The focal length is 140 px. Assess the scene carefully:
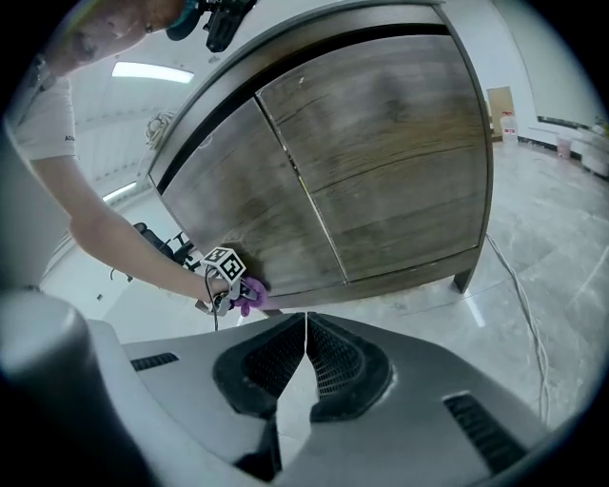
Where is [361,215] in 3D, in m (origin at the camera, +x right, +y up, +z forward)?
(0.106, 0.050, 0.255)

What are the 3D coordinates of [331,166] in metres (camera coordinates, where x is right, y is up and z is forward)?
(0.044, 0.123, 0.217)

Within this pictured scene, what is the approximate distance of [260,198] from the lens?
0.266m

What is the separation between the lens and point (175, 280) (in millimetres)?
248

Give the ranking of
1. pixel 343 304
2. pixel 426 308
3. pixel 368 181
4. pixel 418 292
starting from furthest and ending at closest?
pixel 343 304, pixel 418 292, pixel 426 308, pixel 368 181

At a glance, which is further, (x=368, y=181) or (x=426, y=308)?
(x=426, y=308)

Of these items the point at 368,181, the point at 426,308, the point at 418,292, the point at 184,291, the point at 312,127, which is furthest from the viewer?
the point at 418,292

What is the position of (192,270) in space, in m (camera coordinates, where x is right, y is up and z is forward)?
(-1.562, -0.399, 1.687)

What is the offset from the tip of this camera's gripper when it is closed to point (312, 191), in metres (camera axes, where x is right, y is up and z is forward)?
(0.021, 0.143, 0.140)

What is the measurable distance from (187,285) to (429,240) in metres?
0.546

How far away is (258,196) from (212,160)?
121mm

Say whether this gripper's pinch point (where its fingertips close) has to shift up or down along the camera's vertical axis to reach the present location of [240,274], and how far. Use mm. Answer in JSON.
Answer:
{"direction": "down", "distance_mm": 30}

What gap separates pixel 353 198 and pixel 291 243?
15.9 cm

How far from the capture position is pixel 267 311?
53.0 centimetres

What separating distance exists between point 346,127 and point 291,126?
0.280 ft

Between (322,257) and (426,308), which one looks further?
(426,308)

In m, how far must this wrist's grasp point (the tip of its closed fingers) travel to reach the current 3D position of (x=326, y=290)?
0.302

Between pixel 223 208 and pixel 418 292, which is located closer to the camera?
pixel 223 208

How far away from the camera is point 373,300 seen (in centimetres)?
49.6

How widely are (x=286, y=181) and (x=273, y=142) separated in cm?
7.0

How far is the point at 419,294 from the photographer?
0.417 metres

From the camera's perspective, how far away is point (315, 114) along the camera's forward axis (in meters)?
0.174

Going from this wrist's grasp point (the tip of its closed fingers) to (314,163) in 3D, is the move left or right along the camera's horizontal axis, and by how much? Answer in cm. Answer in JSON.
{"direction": "right", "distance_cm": 2.3}

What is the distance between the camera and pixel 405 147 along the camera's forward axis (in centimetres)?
17.5

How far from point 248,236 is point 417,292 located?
58.3 centimetres

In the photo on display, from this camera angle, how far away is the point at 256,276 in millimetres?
405

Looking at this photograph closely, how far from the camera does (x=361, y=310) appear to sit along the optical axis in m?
0.489
